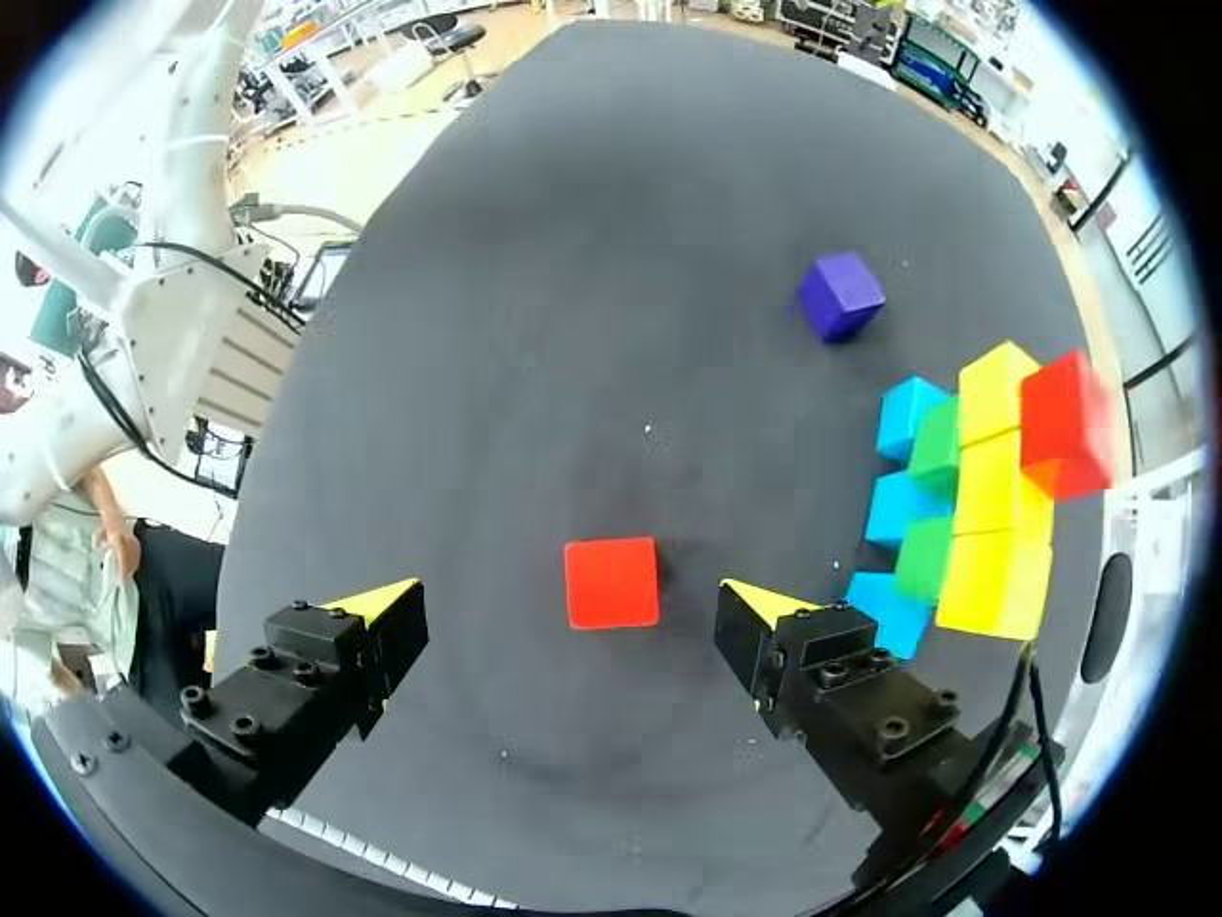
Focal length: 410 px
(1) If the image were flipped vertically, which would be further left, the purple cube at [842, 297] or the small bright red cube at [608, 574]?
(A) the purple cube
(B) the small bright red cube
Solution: B
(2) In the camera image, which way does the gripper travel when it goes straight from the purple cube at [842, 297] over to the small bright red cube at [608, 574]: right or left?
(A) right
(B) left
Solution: B
